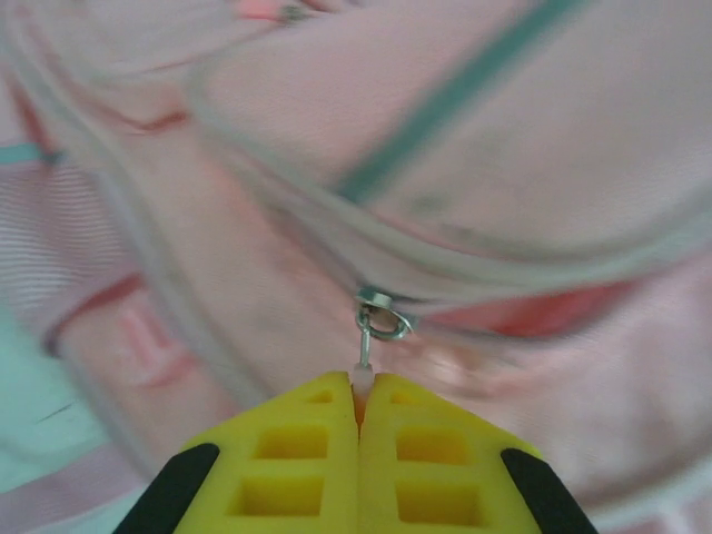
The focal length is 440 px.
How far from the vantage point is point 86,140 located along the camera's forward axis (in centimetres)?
18.5

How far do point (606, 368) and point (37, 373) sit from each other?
239 millimetres

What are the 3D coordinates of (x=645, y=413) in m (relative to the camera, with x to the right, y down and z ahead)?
(0.099, 0.050, 0.146)

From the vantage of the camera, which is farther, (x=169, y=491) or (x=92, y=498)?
(x=92, y=498)

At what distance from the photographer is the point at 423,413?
0.073 m

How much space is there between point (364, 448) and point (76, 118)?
0.195 metres

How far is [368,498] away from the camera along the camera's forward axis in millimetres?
53

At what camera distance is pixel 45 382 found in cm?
19.6

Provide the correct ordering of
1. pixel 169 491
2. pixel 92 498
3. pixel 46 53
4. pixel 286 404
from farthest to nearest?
pixel 46 53 → pixel 92 498 → pixel 286 404 → pixel 169 491

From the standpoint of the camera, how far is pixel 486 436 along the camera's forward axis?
66 mm

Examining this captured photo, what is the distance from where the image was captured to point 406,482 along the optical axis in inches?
2.24

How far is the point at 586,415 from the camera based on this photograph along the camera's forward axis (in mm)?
149

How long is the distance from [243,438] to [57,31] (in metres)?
0.232

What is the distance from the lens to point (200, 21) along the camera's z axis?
213 millimetres

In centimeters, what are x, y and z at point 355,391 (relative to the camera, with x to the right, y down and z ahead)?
(0.0, 2.4, 8.3)

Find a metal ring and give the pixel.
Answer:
(382, 320)

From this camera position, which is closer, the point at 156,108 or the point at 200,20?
the point at 156,108

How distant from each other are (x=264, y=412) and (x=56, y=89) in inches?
7.63

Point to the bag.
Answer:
[534,167]
